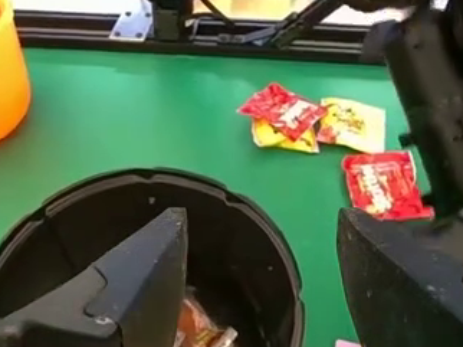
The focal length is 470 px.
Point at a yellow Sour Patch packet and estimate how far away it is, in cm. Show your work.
Pixel: (351, 128)
Opposite edges: (321, 120), (385, 130)
Size in pixels = √((385 - 321)² + (130 - 120)²) = 65 px
Actual size ≈ 7.1 cm
Distance from the camera = focal length × actual size / size in pixels = 470 × 7.1 / 65 = 51.3 cm
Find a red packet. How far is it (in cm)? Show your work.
Pixel: (380, 174)
Opposite edges: (349, 190), (416, 184)
Size in pixels = √((416 - 349)² + (190 - 184)²) = 67 px
Actual size ≈ 6.7 cm
Distance from the camera = focal length × actual size / size in pixels = 470 × 6.7 / 67 = 47.0 cm
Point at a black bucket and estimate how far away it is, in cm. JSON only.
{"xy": [243, 271], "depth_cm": 32.3}
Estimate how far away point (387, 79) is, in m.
0.58
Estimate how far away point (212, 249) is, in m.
0.34
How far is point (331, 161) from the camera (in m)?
0.49
